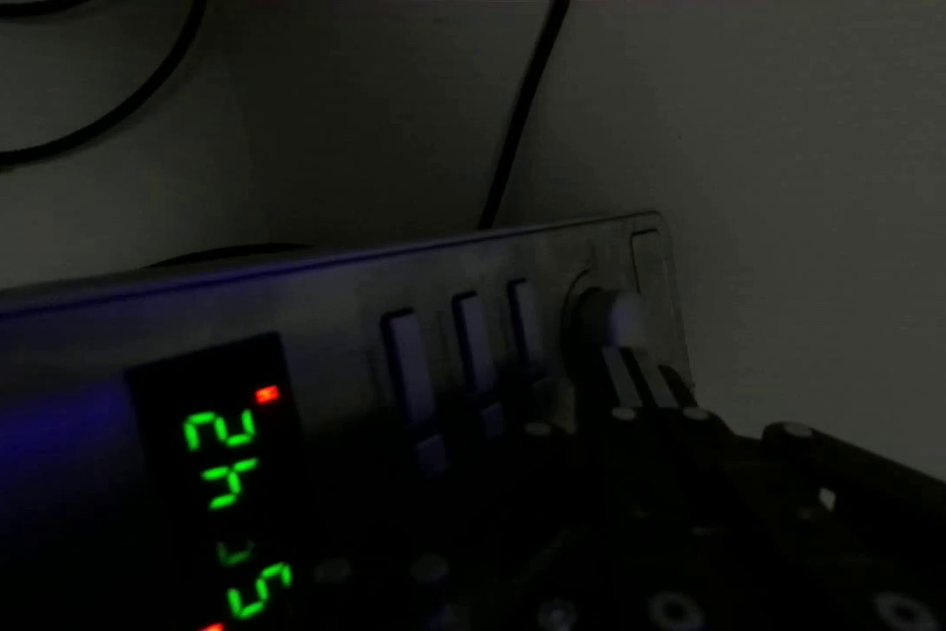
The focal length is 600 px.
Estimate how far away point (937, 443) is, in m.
0.22
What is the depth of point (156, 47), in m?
0.39
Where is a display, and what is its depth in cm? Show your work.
Pixel: (213, 395)
Endpoints: (166, 501), (301, 474)
Span in the image = √((301 − 166)² + (501 − 474)²) = 138 px
Physical span ≈ 2.2 cm
Depth = focal length × physical span ÷ span in the image = 600 × 2.2 ÷ 138 = 9.6 cm
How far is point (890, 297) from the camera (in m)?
0.22
